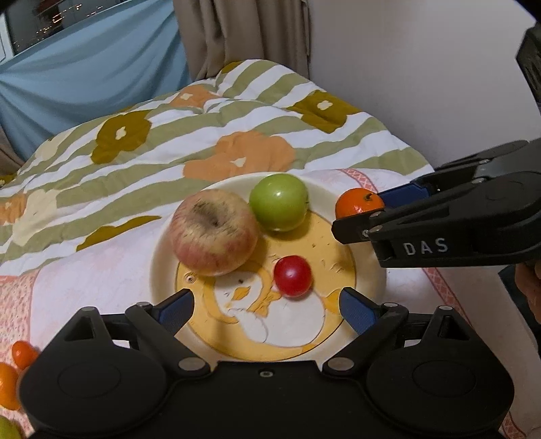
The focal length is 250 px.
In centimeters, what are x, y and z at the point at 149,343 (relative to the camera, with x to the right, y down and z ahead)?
(-3.9, 3.6, 7.2)

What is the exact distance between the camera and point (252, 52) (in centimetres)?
95.2

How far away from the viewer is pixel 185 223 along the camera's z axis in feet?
0.59

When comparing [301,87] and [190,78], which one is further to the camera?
[190,78]

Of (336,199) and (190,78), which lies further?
(190,78)

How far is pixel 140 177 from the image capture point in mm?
606

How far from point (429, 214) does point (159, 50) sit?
1.42 m

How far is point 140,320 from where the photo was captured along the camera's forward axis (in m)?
0.09

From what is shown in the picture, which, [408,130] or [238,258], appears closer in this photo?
[238,258]

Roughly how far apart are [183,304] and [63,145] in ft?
3.58

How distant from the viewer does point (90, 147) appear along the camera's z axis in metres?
0.71

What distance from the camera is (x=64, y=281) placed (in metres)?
0.23

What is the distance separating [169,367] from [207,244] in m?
0.12

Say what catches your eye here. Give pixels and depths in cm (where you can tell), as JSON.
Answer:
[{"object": "blotchy apple", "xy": [214, 231], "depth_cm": 18.0}, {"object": "plate", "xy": [333, 199]}, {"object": "green apple", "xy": [279, 202], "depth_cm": 21.5}, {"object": "small red fruit", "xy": [291, 276], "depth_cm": 19.2}]

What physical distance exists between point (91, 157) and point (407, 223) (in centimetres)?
93.0

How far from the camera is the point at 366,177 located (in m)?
0.29

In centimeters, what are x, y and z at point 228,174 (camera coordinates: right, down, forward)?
(-9.2, -14.6, 58.8)

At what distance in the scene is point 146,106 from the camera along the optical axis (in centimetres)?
87.0
